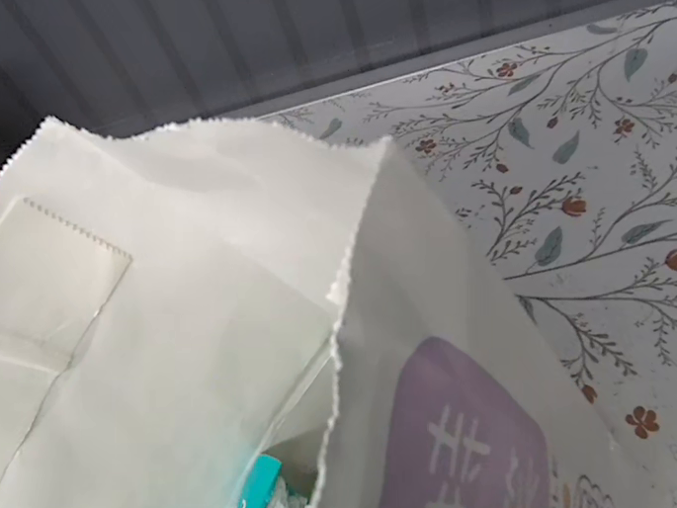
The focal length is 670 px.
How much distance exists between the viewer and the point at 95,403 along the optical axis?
23.6cm

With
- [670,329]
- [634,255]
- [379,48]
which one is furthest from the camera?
[379,48]

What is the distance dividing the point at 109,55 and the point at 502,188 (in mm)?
381

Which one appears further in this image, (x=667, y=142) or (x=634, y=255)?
(x=667, y=142)

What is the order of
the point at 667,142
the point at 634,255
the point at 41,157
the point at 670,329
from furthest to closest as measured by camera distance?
1. the point at 667,142
2. the point at 634,255
3. the point at 670,329
4. the point at 41,157

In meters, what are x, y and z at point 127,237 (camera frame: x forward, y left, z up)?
(0.209, 0.068, 0.004)

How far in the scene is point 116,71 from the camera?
0.638 metres

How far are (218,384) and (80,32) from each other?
454mm

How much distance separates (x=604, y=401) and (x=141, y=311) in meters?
0.283

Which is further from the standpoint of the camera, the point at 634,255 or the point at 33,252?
the point at 634,255

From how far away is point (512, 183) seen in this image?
0.499 m

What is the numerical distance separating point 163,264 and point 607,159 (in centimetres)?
36.9

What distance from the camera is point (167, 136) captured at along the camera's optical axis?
0.165 metres

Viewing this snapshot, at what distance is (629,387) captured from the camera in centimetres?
39.3

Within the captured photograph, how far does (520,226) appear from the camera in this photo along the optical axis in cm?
47.7

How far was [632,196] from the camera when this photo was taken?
464 mm

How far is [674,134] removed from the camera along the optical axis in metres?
0.481

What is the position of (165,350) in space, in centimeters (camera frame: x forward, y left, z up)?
(24.4, 6.5, -3.4)

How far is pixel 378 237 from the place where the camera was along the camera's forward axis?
112mm

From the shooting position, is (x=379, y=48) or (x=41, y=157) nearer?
(x=41, y=157)

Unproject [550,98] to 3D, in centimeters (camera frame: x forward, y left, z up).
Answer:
(53.3, -16.2, 11.1)

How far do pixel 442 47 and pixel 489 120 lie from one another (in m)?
0.122

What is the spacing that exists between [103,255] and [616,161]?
1.273 ft
